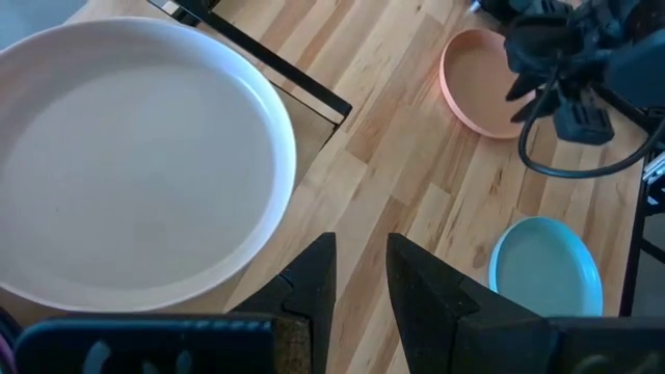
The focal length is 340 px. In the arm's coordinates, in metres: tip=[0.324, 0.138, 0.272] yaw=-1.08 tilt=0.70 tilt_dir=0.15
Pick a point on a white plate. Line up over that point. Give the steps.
White plate: at (149, 143)
Going straight down, the gripper lands at: (276, 281)
Gap right in the image ≈ -0.106 m
Gap up in the image ≈ 0.083 m
Image right, in the arm's axes = (cos(yaw), sin(yaw)) = (cos(-1.08), sin(-1.08)) = (0.471, -0.882)
Image up, in the arm's axes = (-sin(yaw), cos(yaw)) = (0.882, 0.471)
Move = gap right · image right + gap up · image up = -0.106 · (0.471, -0.882) + 0.083 · (0.882, 0.471) = (0.023, 0.133) m
Target = tip + move = (0.324, 0.138) + (0.023, 0.133) = (0.347, 0.271) m
Distance to move = √(0.023² + 0.133²) = 0.135 m
Lined up before moving (within 0.02 m)? 0.135 ≥ 0.02, so no
